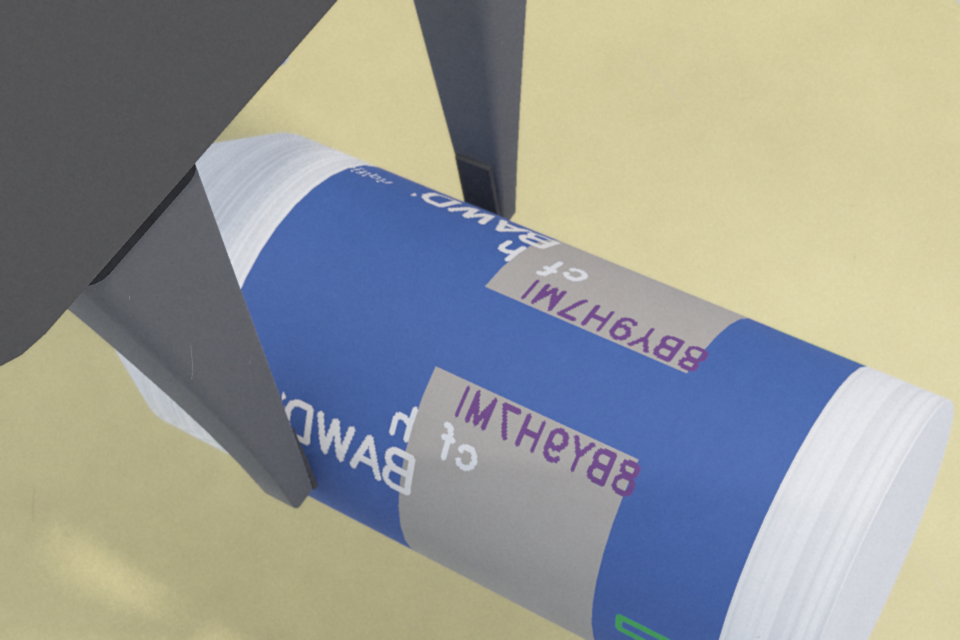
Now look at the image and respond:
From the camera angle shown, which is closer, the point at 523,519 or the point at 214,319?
the point at 214,319

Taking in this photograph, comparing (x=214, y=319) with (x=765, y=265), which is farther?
(x=765, y=265)

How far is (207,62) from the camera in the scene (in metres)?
0.195

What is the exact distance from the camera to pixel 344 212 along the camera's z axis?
0.290 metres

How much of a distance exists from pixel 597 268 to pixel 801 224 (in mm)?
164

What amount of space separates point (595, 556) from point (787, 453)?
36 millimetres

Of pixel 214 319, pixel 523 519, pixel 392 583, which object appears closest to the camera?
pixel 214 319

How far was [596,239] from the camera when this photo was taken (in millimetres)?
430

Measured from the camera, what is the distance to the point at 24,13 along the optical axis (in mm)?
165

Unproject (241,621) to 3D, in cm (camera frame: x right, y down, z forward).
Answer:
(-6.0, 7.5, 39.4)

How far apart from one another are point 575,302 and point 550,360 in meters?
0.013

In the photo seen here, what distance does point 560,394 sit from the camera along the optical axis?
26.2 centimetres

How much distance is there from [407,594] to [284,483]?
0.127m

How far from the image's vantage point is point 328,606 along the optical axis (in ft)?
1.297

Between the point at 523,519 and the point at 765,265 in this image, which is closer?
the point at 523,519

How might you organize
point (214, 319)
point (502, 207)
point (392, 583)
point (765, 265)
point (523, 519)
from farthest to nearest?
point (765, 265) > point (392, 583) > point (502, 207) > point (523, 519) > point (214, 319)

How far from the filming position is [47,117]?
6.86 inches

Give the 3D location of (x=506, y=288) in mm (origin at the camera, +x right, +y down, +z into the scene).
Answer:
(5, -5, 275)

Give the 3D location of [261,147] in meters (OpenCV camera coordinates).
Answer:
(-0.042, -0.033, 0.306)

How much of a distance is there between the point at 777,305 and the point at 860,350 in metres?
0.025

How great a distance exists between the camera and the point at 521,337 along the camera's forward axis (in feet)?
0.881

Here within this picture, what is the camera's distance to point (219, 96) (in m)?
0.200

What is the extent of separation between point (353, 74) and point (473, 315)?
192mm
